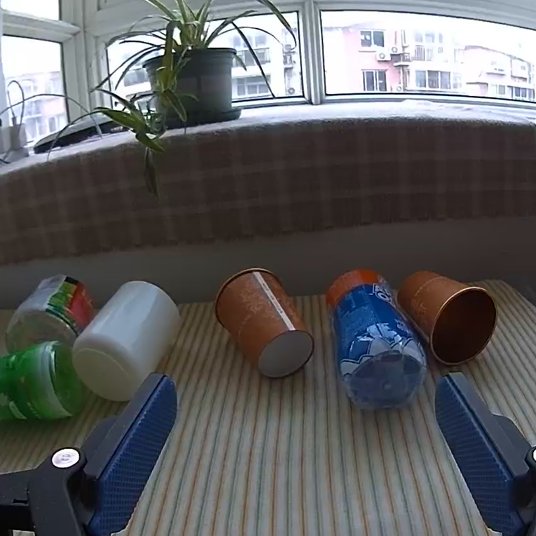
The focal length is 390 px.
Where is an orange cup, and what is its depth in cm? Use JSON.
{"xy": [255, 309], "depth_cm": 32.8}
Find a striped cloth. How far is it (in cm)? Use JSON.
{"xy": [297, 528], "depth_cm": 20.2}
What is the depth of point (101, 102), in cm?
104.4
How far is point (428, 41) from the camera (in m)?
1.074
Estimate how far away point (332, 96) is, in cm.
113.4
